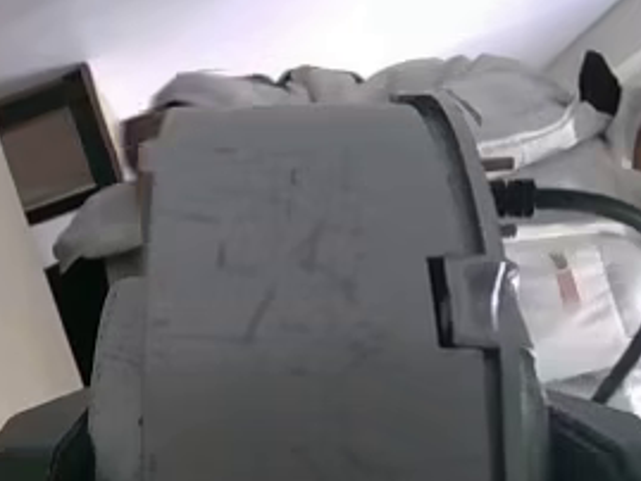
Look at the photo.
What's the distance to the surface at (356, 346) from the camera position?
Approximately 8.2 cm.
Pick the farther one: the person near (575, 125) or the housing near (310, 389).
The person.
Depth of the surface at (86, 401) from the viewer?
Approximately 9.4 cm.
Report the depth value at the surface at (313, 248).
Approximately 8.9 cm.
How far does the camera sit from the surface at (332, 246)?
Approximately 8.9 cm.
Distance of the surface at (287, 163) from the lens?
Approximately 9.8 cm.
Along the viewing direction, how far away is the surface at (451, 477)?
Approximately 7.6 cm.
